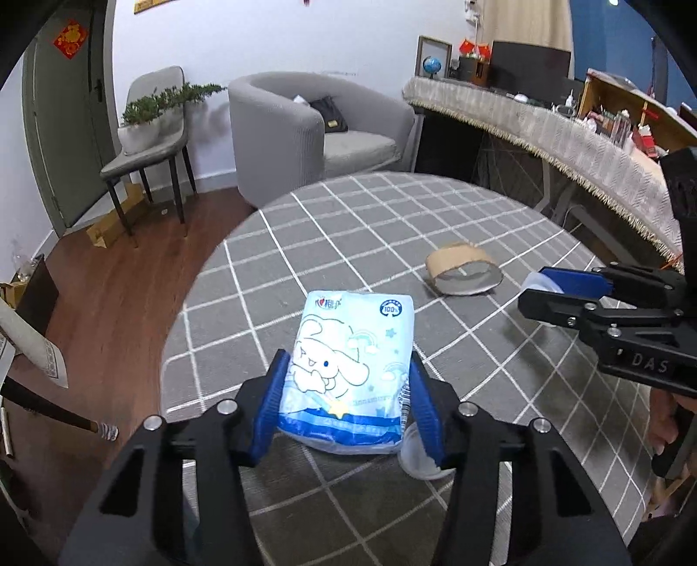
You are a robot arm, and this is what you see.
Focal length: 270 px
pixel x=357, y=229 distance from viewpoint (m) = 0.23
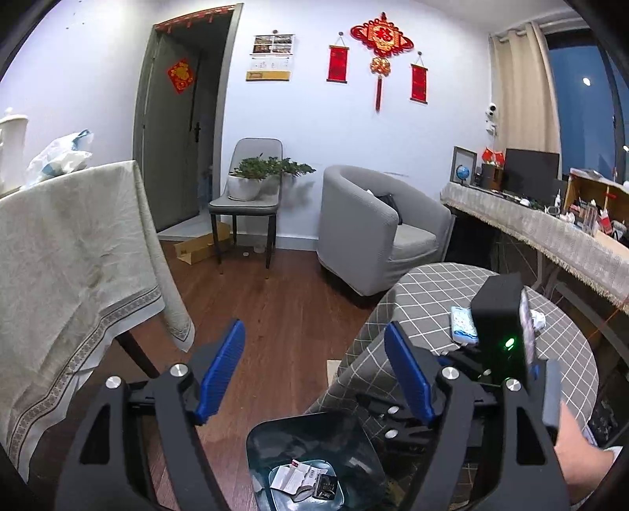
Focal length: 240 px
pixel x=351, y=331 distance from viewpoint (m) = 1.05
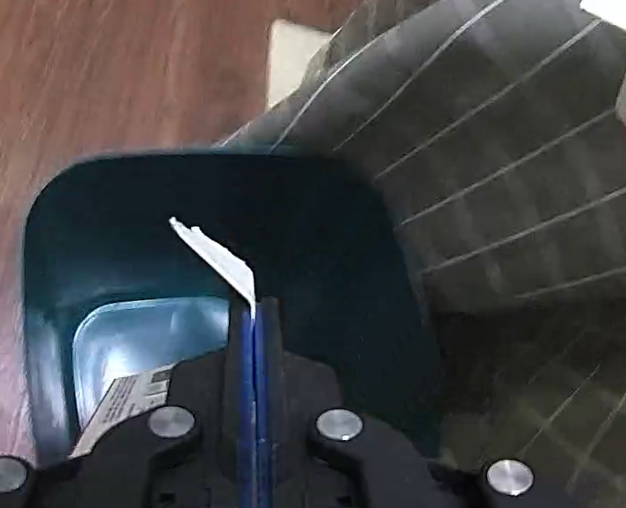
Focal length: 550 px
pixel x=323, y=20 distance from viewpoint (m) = 0.78
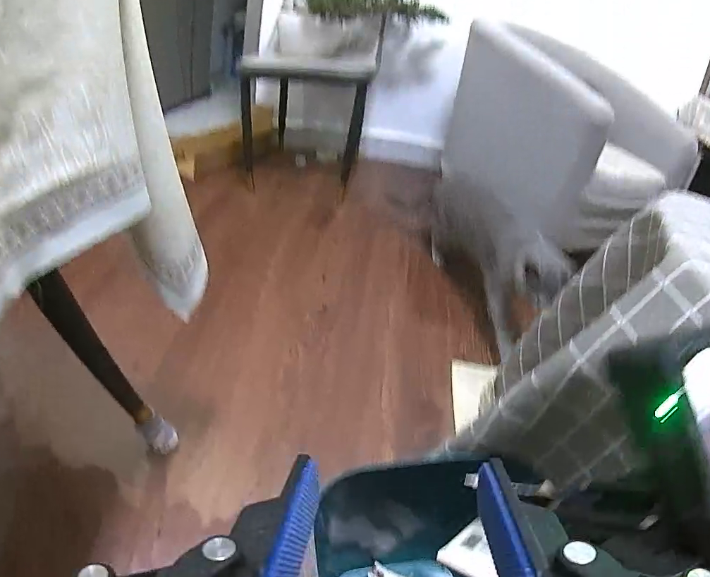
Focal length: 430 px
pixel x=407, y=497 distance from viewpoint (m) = 0.40
